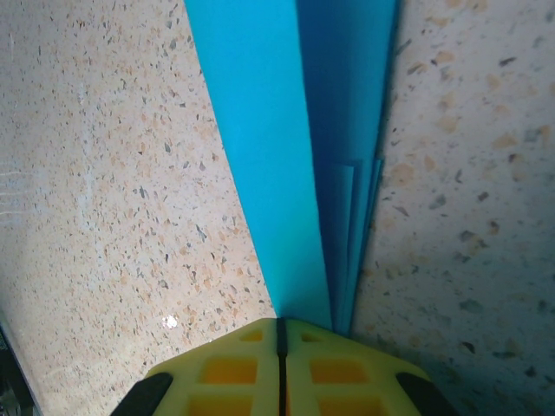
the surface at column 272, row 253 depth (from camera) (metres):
0.09
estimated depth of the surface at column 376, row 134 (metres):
0.07
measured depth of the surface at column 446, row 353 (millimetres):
68
